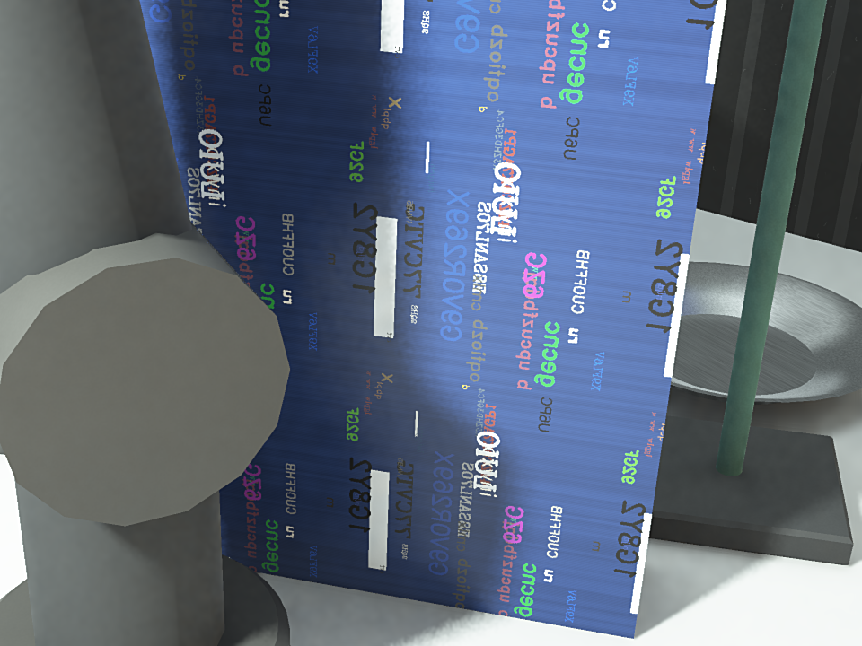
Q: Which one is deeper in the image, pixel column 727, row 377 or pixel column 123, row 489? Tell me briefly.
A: Farther: pixel column 727, row 377
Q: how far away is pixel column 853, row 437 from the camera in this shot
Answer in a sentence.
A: The depth is 64.7 centimeters.
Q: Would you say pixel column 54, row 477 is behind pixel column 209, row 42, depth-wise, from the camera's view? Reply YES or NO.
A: NO.
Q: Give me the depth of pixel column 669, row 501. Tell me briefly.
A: Roughly 56.2 centimeters from the viewpoint.
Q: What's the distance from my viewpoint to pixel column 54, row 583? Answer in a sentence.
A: The camera is 39.9 centimeters from pixel column 54, row 583.
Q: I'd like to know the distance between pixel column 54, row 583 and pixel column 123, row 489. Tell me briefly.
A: Best guess: 5.8 centimeters.
